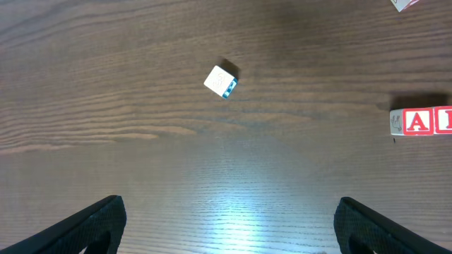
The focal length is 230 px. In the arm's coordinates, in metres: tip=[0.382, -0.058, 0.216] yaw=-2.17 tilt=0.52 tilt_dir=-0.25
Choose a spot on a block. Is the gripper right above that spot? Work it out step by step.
Block: pixel (220, 81)
Spot straight below the gripper: (258, 157)
Error right in the picture ≈ -0.047 m
Error up in the picture ≈ 0.100 m
Picture right, in the arm's axes = (cos(yaw), sin(yaw)) = (cos(-2.17), sin(-2.17)) = (-0.564, -0.826)
Picture up, in the arm's axes = (-sin(yaw), cos(yaw)) = (0.826, -0.564)
Move = error right * picture right + error up * picture up = -0.047 * (-0.564, -0.826) + 0.100 * (0.826, -0.564) = (0.109, -0.018) m
Target = tip + move = (0.382, -0.058) + (0.109, -0.018) = (0.491, -0.076) m
Length of the move = sqrt(0.109^2 + (-0.018)^2) = 0.110 m
Lined up (within 0.02 m)? 0.110 >= 0.02, so no
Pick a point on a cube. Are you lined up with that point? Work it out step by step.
Cube: pixel (412, 123)
Spot straight below the gripper: (258, 157)
Error right in the picture ≈ 0.170 m
Error up in the picture ≈ 0.046 m
Picture right, in the arm's axes = (cos(yaw), sin(yaw)) = (cos(-2.17), sin(-2.17)) = (-0.564, -0.826)
Picture up, in the arm's axes = (-sin(yaw), cos(yaw)) = (0.826, -0.564)
Move = error right * picture right + error up * picture up = 0.170 * (-0.564, -0.826) + 0.046 * (0.826, -0.564) = (-0.058, -0.166) m
Target = tip + move = (0.382, -0.058) + (-0.058, -0.166) = (0.324, -0.224) m
Length of the move = sqrt((-0.058)^2 + (-0.166)^2) = 0.176 m
Lined up (within 0.02 m)? 0.176 >= 0.02, so no
